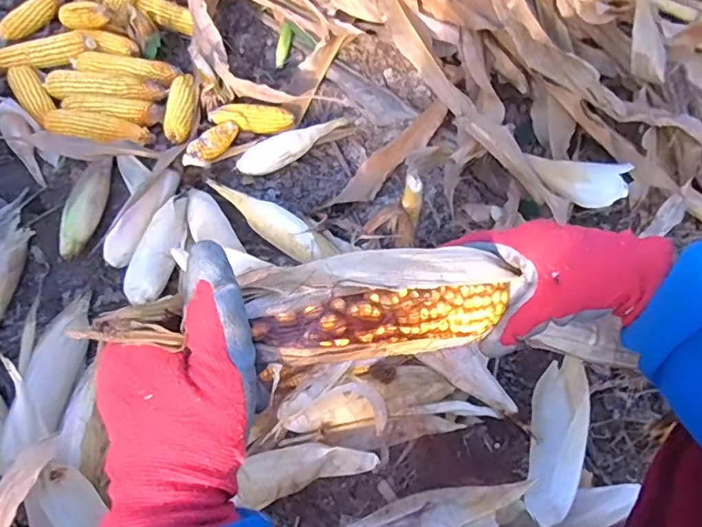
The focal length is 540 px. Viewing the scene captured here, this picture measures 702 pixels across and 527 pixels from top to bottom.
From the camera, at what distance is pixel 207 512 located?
226mm

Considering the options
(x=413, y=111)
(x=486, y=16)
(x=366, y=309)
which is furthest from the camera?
(x=413, y=111)

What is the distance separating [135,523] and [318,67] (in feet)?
3.536

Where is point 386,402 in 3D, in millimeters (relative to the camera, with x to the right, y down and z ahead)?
(50, 196, 753)

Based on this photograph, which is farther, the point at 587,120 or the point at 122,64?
the point at 122,64

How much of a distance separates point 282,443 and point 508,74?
2.564ft

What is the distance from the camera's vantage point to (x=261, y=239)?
0.944 m

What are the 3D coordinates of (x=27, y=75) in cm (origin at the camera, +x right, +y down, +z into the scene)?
(-70.5, -40.9, 116.8)

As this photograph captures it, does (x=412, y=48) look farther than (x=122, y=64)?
No

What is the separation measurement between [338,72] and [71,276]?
673mm

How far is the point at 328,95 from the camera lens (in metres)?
1.135

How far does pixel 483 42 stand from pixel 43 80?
0.922 m

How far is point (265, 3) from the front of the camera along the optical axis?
1256mm

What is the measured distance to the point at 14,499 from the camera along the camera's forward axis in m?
0.508

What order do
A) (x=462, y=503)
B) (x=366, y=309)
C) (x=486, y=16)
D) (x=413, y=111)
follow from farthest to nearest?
(x=413, y=111), (x=486, y=16), (x=462, y=503), (x=366, y=309)

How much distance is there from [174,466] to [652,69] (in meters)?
0.873

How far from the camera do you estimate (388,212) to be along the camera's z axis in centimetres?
77.8

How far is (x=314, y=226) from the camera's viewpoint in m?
0.916

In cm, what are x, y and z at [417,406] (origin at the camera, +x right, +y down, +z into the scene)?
(9.3, 20.3, 75.8)

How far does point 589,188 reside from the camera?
82.4 cm

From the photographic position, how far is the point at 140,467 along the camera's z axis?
0.227 metres

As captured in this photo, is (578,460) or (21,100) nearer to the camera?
(578,460)
